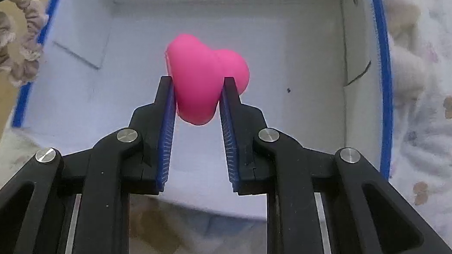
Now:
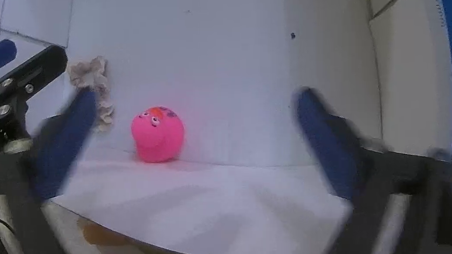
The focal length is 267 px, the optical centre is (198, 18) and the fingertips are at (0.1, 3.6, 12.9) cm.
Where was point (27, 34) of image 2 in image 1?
[73, 51]
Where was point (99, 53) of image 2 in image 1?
[131, 78]
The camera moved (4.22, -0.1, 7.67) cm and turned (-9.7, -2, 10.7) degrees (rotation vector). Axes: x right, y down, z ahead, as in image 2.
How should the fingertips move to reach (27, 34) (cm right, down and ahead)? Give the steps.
In image 1: (73, 51)
Lens distortion: too large to triangulate
Depth ≈ 24.7 cm
Right of the camera ≈ -18.6 cm
Down from the camera ≈ 1.8 cm
Offset = (right, down, depth) − fingertips = (-18.6, 1.8, 24.7) − (0.1, 3.6, 12.9) = (-18.7, -1.8, 11.8) cm
Between the fingers? no
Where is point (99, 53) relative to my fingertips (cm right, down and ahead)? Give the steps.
In image 1: (131, 78)
Lens distortion: too large to triangulate
Depth ≈ 27.2 cm
Right of the camera ≈ -10.6 cm
Down from the camera ≈ 3.8 cm
Offset = (right, down, depth) − fingertips = (-10.6, 3.8, 27.2) − (0.1, 3.6, 12.9) = (-10.7, 0.2, 14.3) cm
Between the fingers? no
